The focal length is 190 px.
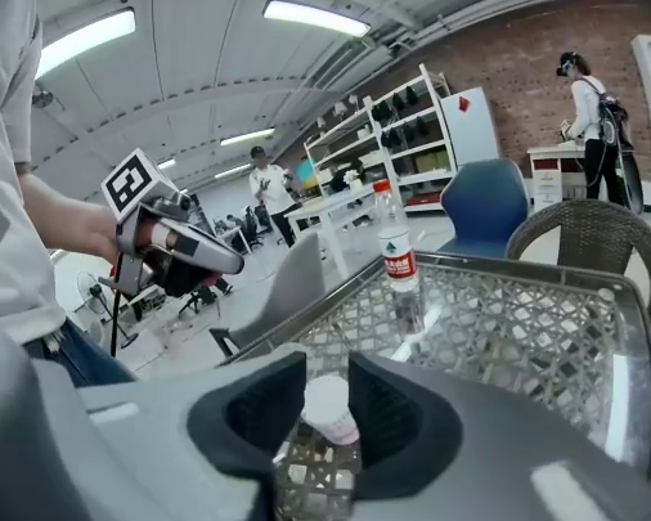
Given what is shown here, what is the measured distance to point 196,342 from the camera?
186.5cm

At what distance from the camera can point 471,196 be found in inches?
32.29

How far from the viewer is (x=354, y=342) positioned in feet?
1.102

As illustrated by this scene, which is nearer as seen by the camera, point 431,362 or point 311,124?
point 431,362

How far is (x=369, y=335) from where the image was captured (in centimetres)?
33.9

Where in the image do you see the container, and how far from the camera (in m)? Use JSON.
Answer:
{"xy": [330, 408], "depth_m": 0.160}

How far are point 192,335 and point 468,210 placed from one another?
2911 millimetres

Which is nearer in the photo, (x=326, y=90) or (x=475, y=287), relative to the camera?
(x=475, y=287)

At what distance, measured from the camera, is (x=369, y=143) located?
3.258m

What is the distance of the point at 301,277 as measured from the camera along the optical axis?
588 millimetres

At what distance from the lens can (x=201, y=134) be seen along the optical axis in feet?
10.755

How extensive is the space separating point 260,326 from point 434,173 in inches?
117.34

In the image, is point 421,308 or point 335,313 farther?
point 335,313

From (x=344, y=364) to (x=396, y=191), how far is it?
3169 mm

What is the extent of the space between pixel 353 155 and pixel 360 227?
170.5cm

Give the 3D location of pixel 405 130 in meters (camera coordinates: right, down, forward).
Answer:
(1.177, -1.899, 2.381)

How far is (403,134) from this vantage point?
2.519 m

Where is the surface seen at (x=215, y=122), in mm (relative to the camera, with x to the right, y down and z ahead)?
(-2248, -2794, 3112)
